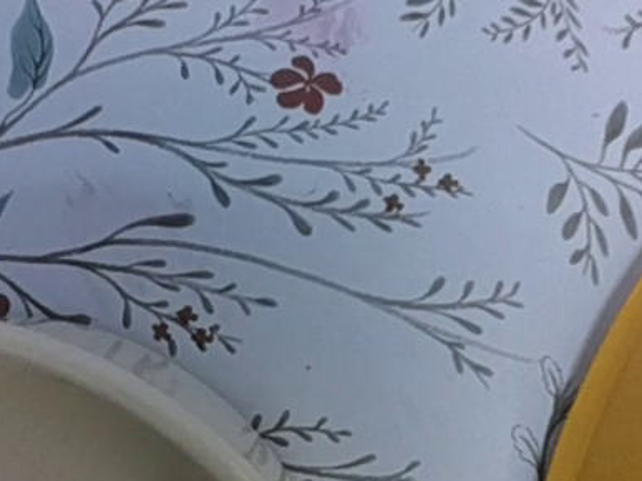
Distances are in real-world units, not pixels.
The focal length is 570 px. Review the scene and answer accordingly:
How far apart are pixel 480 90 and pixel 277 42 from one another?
0.158 ft

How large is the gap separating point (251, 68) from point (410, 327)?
0.220 feet

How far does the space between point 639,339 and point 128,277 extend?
11.4 centimetres

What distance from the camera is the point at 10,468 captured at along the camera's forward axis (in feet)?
0.31

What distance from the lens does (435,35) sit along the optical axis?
12.7 centimetres

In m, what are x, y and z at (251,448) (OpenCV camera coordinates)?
(-0.014, 0.041, 0.106)

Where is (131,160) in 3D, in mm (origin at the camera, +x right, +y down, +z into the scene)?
(-41, -18, 119)

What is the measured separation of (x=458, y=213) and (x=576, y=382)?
0.157 feet

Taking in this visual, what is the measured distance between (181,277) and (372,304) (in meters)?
0.04

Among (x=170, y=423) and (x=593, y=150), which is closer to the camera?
(x=170, y=423)

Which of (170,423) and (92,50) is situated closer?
(170,423)

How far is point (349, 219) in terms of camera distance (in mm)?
120

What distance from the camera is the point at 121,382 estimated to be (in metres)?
0.10

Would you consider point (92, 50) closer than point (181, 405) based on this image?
No

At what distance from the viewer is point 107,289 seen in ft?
0.38

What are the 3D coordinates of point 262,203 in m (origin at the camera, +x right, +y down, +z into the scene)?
(-0.012, -0.008, 0.119)

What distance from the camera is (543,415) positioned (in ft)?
0.38

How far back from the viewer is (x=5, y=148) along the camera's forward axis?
0.12 meters

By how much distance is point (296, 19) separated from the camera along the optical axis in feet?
0.41

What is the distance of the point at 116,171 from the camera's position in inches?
4.66

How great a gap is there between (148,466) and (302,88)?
0.09 meters
